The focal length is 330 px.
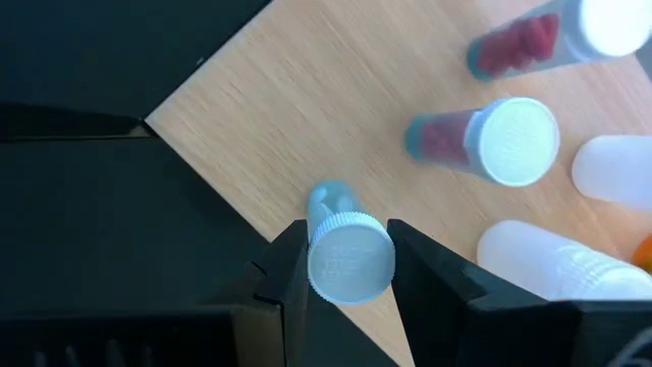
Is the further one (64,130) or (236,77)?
(236,77)

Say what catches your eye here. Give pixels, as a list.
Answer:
- clear white-capped bottle [349,258]

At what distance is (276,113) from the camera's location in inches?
5.77

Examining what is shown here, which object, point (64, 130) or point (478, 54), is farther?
point (478, 54)

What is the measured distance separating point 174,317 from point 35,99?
0.204m

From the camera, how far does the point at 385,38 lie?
14.8 centimetres

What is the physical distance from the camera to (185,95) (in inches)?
5.53

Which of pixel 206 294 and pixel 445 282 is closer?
pixel 445 282

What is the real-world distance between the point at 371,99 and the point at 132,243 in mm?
157

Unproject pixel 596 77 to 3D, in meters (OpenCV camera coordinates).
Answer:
(0.136, -0.053, 0.165)

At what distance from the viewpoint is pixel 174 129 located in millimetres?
142

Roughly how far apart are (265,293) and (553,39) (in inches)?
4.67

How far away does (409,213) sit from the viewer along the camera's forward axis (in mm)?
162

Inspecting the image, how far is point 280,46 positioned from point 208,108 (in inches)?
1.62

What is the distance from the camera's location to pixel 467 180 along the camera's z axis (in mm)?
164

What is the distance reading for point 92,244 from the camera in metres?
0.188

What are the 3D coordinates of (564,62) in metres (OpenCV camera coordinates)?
(0.083, -0.041, 0.113)

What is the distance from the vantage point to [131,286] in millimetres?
194
